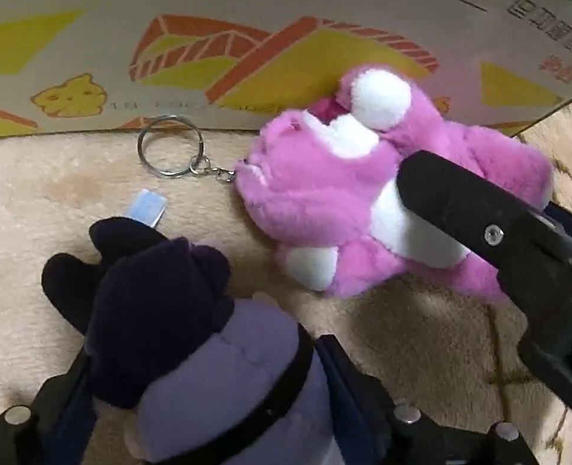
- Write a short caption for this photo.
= Two soft toys lie on a fuzzy surface beside a printed box as a gripper reaches in.
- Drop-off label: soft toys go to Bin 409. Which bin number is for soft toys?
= Soft toys go to Bin 409.
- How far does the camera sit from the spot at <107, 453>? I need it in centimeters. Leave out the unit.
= 10.1
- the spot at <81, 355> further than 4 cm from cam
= Yes.
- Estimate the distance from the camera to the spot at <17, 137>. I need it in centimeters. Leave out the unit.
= 11.5
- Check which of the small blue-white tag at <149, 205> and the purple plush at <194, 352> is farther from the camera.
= small blue-white tag
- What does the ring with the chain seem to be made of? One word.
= Metal
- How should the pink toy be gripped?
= Gently, around its soft body.
